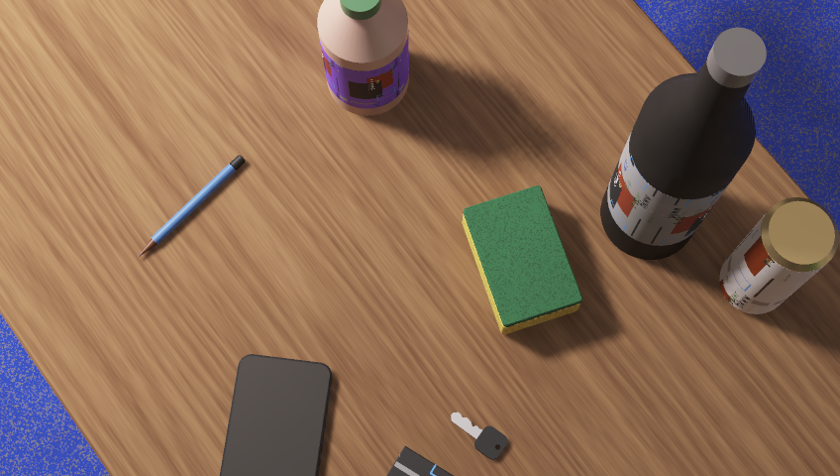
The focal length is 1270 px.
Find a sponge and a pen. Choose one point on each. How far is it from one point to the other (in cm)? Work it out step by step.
Sponge: at (521, 260), depth ≈ 96.2 cm
Pen: at (194, 203), depth ≈ 100.2 cm
Offset across the image ≈ 25.8 cm
Depth offset = 100.2 - 96.2 = 4.0 cm
Straight-line distance = sqrt(offset across the image^2 + depth offset^2) = sqrt(25.8^2 + 4.0^2) = 26.1 cm
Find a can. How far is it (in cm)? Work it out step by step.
Pixel: (779, 255)
Edges: (752, 230), (804, 282)
Apparent span = sqrt((804 - 752)^2 + (282 - 230)^2) = 74 px
Actual span ≈ 5.1 cm
Distance = focal length * actual span / apparent span = 1270 * 5.1 / 74 = 87.5 cm
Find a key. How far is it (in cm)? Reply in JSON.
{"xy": [482, 436], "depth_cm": 95.3}
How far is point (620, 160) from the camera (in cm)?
91.0
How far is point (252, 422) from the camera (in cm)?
95.2
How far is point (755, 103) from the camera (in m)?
1.788
